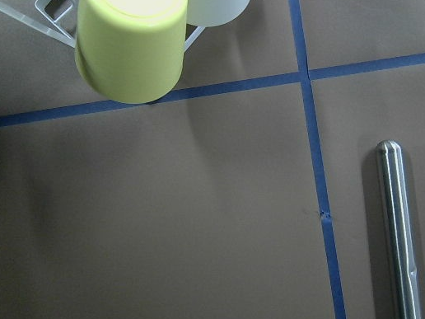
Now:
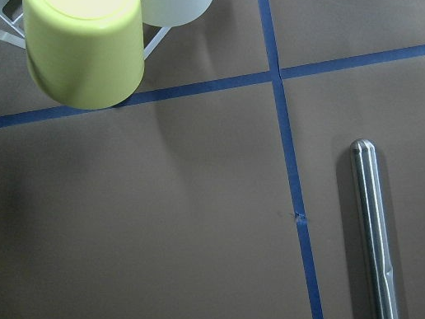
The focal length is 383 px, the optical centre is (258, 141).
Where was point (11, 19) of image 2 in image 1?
[53, 17]
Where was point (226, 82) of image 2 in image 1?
[256, 81]
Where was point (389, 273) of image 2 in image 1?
[413, 272]
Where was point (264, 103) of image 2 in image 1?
[293, 103]
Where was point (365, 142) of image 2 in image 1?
[391, 143]
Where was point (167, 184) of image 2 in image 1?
[197, 179]
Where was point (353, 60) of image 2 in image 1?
[381, 63]
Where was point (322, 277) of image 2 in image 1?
[345, 275]
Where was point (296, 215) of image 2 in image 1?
[322, 213]
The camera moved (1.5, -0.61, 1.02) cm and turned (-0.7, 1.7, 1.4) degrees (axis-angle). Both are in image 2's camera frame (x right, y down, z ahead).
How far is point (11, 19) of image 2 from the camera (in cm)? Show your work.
Match in image 1: (53, 17)
Lens distortion: small
Corrected for the turn = (53, 17) rotated by (0.7, -1.7, -1.4) degrees = (34, 15)
Parallax in x = 34 - 11 = 23 px
Pixels from centre = 34 - 258 = -224 px
Depth = (focal length * move right - pixels from centre * move ahead) / parallax = (383 * 1.5 - (-224) * 1.02) / 23 = (574.5 - (-228.48)) / 23 = 802.98 / 23 = 34.9 cm
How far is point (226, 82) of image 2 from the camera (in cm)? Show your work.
Match in image 1: (256, 81)
Lens distortion: small
Corrected for the turn = (256, 81) rotated by (0.7, -1.7, -1.4) degrees = (243, 76)
Parallax in x = 243 - 226 = 17 px
Pixels from centre = 243 - 258 = -15 px
Depth = (focal length * move right - pixels from centre * move ahead) / parallax = (383 * 1.5 - (-15) * 1.02) / 17 = (574.5 - (-15.3)) / 17 = 589.8 / 17 = 34.7 cm
